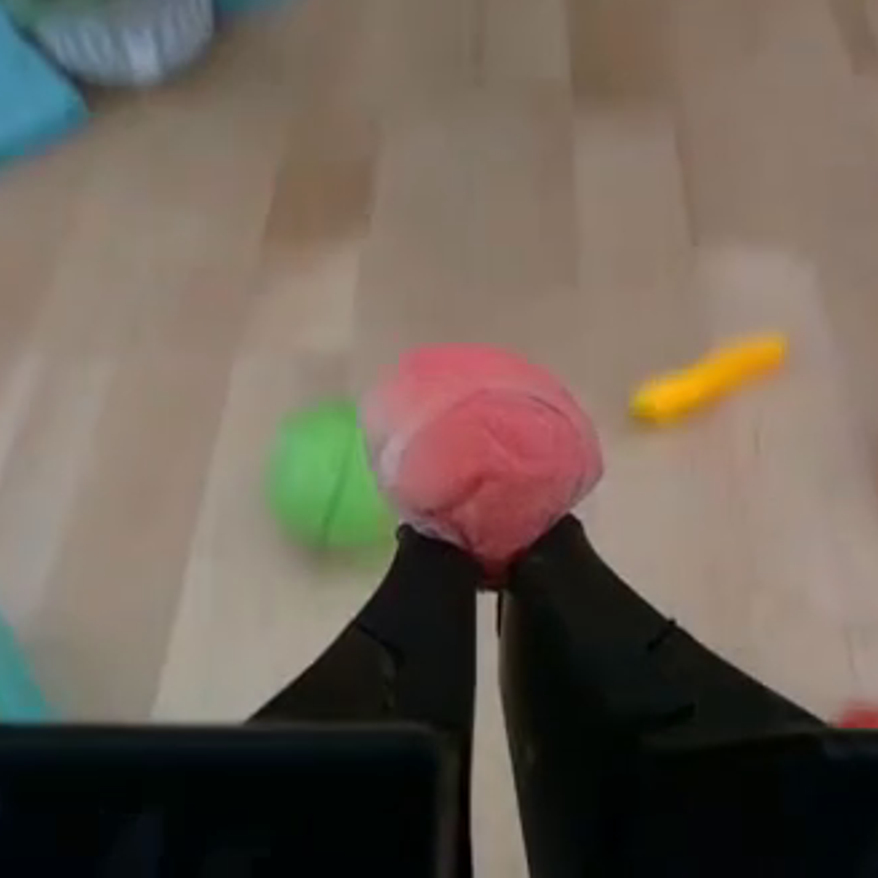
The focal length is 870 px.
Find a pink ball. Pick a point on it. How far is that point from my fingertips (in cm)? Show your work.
Where the fingertips would meet: pixel (487, 556), depth ≈ 11.0 cm
Pink ball: pixel (477, 445), depth ≈ 9.8 cm
Ahead = object depth − fingertip depth = 9.8 − 11.0 = -1.2 cm
Right of the fingertips ≈ -0.2 cm
Down from the fingertips ≈ -1.4 cm
Total distance = √(ahead² + right² + down²) = √((-1.2)² + (-0.2)² + (-1.4)²) = 1.9 cm
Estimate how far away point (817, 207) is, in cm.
37.2
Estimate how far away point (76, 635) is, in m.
0.285
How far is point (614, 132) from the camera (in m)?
0.411
